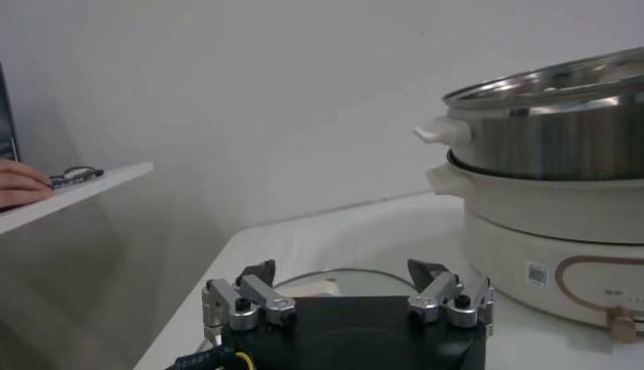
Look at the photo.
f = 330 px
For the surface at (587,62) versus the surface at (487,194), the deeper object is the surface at (587,62).
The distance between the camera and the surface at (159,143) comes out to 29.0 inches.
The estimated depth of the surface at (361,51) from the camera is 25.8 inches.
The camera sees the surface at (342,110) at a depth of 27.2 inches.
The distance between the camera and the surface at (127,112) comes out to 28.4 inches.
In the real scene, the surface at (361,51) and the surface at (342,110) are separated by 4.7 inches, point to point.
